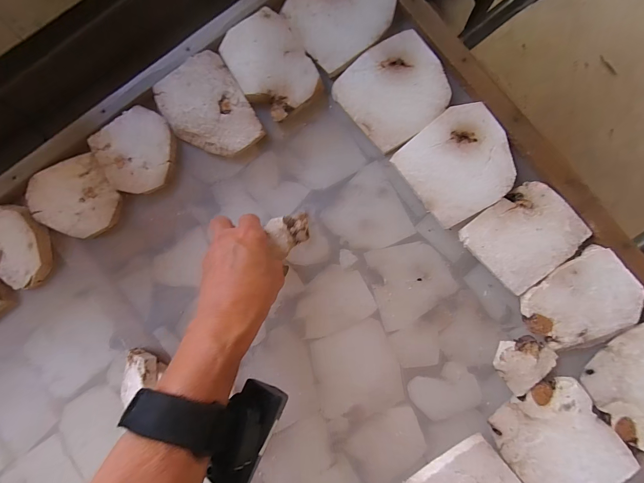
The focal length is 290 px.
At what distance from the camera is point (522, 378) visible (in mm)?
312

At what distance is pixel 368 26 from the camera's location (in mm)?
337

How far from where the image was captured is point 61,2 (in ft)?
1.059

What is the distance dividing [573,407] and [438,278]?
18.2 cm

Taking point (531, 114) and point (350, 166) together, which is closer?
point (350, 166)

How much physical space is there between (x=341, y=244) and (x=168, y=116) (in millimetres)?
253

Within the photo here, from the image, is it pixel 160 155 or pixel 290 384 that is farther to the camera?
pixel 290 384

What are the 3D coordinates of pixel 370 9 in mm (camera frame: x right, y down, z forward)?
(55, -264, 336)

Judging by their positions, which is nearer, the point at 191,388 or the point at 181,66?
the point at 191,388

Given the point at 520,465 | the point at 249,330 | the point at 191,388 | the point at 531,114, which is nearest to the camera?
the point at 191,388

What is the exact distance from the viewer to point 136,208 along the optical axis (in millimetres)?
350

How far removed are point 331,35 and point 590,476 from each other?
1.770ft

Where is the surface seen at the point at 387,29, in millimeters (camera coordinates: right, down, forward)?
(75, -242, 336)

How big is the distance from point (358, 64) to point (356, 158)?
0.105m

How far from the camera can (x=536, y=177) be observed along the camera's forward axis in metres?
0.325

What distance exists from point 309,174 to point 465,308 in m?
0.263

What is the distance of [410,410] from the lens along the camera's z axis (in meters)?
0.363

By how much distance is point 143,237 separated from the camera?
0.367m

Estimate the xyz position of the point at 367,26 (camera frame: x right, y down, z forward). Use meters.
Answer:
(0.053, -0.246, 0.337)

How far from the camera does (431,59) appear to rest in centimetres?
33.4

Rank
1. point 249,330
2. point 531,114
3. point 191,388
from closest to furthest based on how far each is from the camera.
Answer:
point 191,388 → point 249,330 → point 531,114

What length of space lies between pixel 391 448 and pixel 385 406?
4.9cm

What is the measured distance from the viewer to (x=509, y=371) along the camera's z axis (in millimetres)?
315
